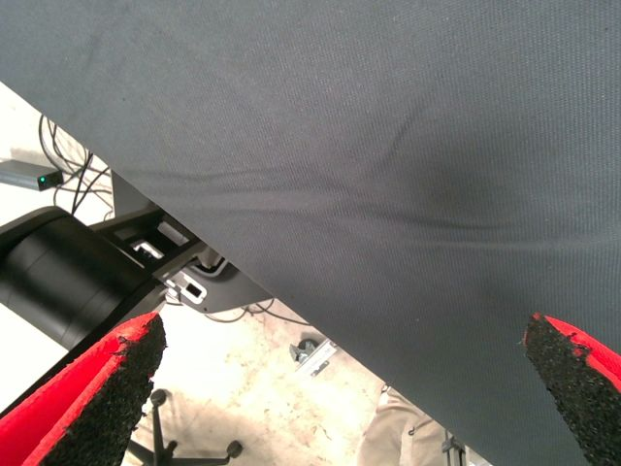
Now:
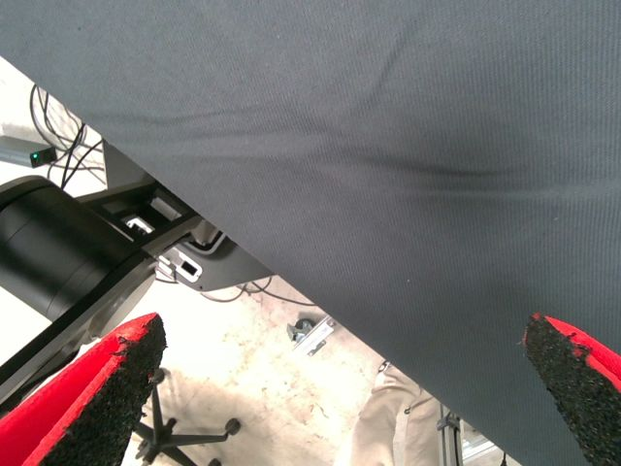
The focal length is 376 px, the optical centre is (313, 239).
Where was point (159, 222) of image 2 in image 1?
[167, 247]
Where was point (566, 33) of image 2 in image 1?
[552, 114]
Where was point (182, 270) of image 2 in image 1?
[187, 292]
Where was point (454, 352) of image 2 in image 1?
[461, 385]
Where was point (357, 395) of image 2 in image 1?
[361, 416]
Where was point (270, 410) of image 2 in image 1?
[272, 432]
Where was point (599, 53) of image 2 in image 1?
[580, 131]
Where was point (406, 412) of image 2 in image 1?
[410, 433]
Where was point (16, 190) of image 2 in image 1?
[34, 222]
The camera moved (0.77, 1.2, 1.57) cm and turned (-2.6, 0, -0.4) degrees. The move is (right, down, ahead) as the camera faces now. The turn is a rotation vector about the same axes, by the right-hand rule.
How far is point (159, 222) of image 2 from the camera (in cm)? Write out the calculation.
Same point in image 1: (167, 247)
Lens distortion: small
Corrected for the turn = (167, 247) rotated by (2.6, 0, 0.4) degrees = (167, 229)
Shift in x = 167 - 159 = 8 px, too small to triangulate
Depth by eye ≈ 72.7 cm
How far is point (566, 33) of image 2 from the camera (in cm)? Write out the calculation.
Same point in image 1: (552, 114)
Lens distortion: small
Corrected for the turn = (552, 114) rotated by (2.6, 0, 0.4) degrees = (557, 96)
Shift in y = 96 - 33 = 63 px
Pixels from centre = 96 - 239 = -143 px
Depth = (focal length × move down - pixels from centre × move ahead) / shift = (376 × 1.2 - (-143) × 1.57) / 63 = (451.2 - (-224.51)) / 63 = 675.71 / 63 = 10.7 cm
